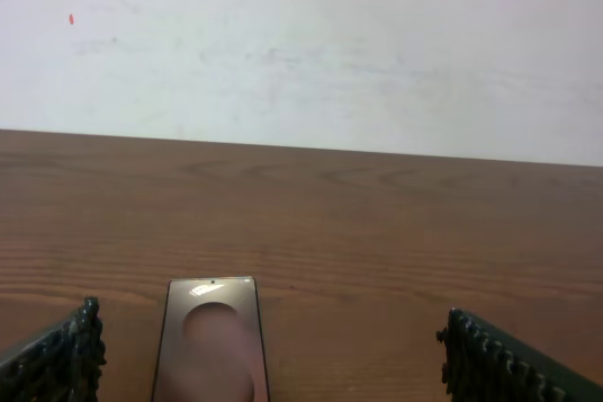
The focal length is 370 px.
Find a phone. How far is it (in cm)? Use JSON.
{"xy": [210, 369], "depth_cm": 26.0}
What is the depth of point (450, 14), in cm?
55.0
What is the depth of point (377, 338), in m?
0.30
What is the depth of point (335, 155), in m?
0.61
